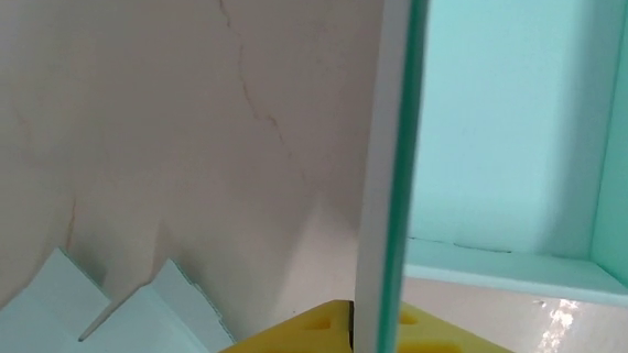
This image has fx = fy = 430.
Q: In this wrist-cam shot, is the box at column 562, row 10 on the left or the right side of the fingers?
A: right
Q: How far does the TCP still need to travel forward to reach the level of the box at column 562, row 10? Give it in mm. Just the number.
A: 140
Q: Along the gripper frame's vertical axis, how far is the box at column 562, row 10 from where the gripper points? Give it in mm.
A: up by 49
